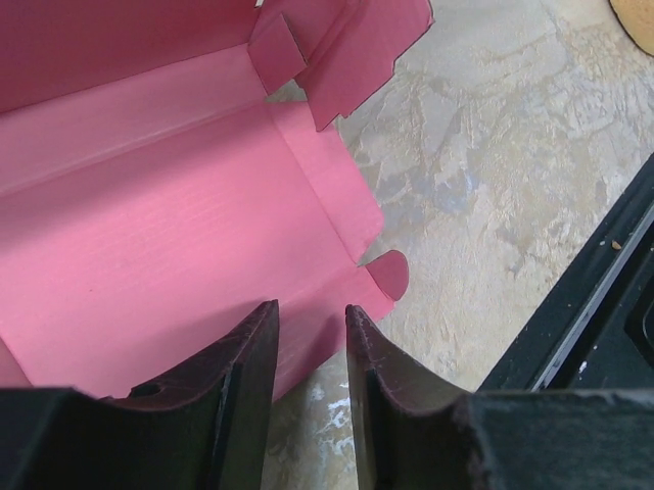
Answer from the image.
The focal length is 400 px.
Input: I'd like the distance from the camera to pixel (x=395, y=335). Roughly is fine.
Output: ~18 centimetres
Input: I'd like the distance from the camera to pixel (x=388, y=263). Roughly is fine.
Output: ~18 centimetres
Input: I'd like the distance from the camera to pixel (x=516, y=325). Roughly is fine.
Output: ~21 centimetres
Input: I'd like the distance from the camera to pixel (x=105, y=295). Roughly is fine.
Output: ~13 centimetres
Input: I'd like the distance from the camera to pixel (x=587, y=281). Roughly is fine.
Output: ~24 centimetres
